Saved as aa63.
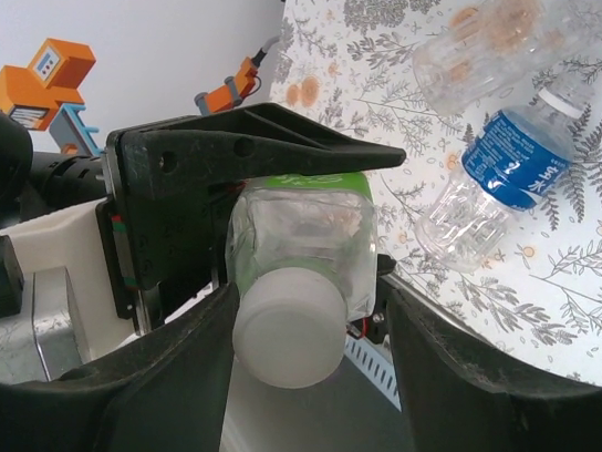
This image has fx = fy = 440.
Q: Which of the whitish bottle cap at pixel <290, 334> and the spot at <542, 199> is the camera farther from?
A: the spot at <542, 199>
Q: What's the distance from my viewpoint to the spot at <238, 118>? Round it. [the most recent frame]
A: around 8 inches
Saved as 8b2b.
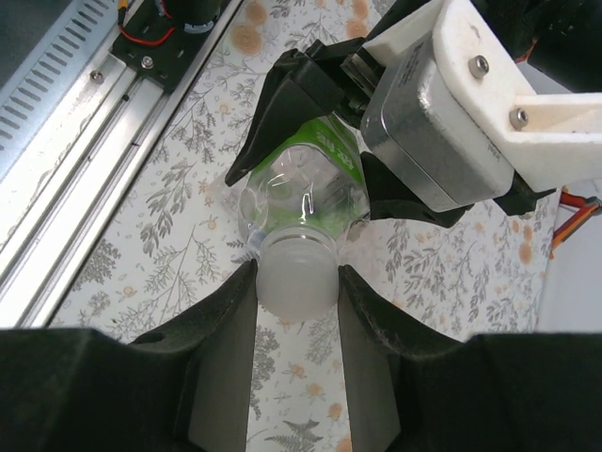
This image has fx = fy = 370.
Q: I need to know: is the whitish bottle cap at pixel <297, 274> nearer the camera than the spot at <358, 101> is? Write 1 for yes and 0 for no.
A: 1
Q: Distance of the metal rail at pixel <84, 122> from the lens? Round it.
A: around 14 inches
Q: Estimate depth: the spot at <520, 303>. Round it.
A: around 26 inches
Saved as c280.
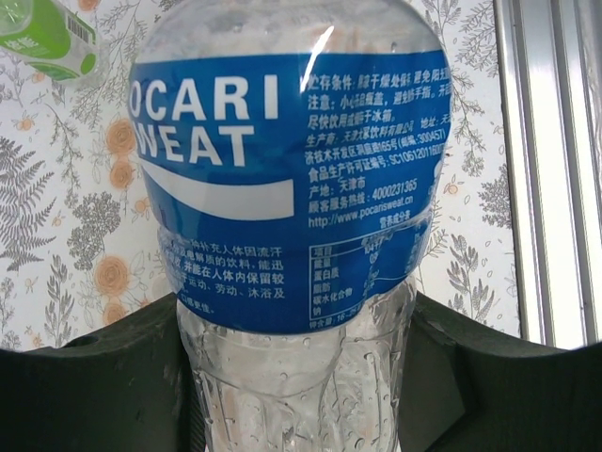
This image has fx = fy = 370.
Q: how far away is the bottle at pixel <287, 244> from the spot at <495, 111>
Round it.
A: around 13 inches
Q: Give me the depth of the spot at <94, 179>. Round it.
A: around 15 inches
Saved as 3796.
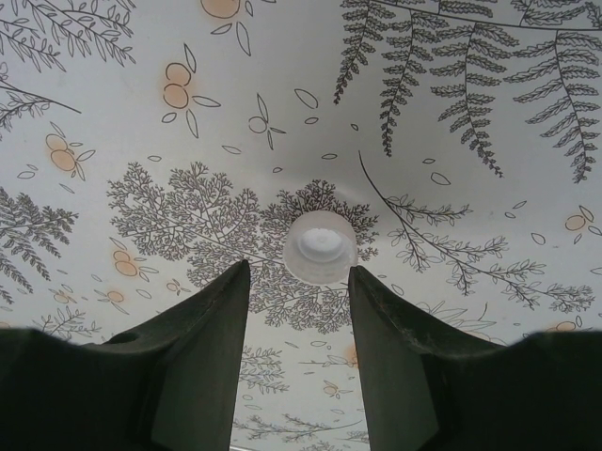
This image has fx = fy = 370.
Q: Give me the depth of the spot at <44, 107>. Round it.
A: around 6 inches
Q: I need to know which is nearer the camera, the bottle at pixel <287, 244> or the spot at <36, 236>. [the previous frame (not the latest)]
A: the bottle at pixel <287, 244>
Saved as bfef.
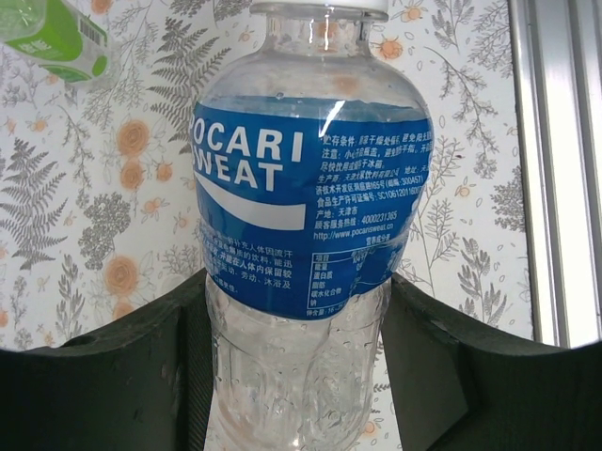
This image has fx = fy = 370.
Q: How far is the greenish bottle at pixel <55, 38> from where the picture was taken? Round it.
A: around 13 inches
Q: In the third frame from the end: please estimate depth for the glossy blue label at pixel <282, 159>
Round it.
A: around 2 inches
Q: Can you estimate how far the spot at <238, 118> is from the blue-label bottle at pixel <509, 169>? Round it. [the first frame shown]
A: around 8 inches
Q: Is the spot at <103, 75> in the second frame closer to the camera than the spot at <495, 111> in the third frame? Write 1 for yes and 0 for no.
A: 0
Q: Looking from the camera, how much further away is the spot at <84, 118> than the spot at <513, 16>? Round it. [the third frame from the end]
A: around 3 inches
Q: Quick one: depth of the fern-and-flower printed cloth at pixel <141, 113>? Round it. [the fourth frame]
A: around 6 inches
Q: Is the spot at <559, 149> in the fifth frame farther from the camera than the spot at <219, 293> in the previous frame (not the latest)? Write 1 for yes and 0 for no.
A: 1
